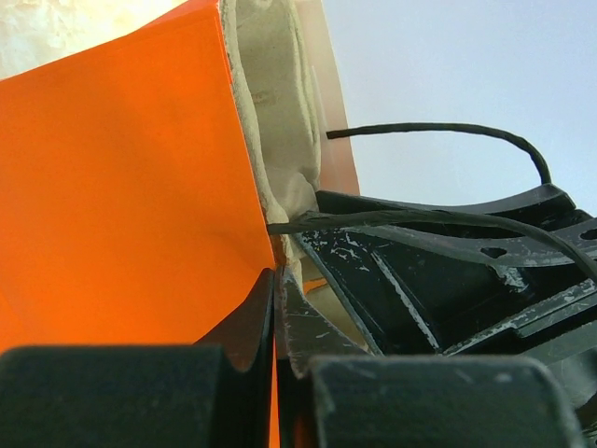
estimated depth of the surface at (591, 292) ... 0.146 metres
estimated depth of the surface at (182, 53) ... 0.137 metres
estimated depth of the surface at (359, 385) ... 0.032 metres
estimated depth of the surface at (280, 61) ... 0.195 metres
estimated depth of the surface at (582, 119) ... 0.524 metres
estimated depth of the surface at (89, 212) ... 0.181 metres
